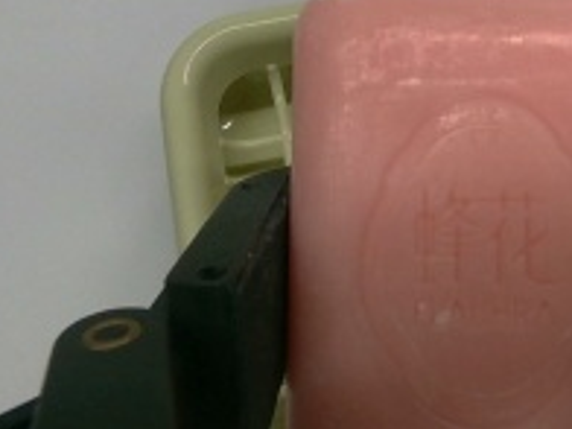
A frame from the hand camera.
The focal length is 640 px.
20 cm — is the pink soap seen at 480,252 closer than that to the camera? Yes.
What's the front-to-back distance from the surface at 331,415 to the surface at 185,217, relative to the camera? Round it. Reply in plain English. The difference in camera distance, the surface at 185,217 minus the surface at 331,415, is 6 cm.
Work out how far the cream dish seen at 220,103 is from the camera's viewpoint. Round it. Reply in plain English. The camera depth at the cream dish seen at 220,103 is 15 cm.
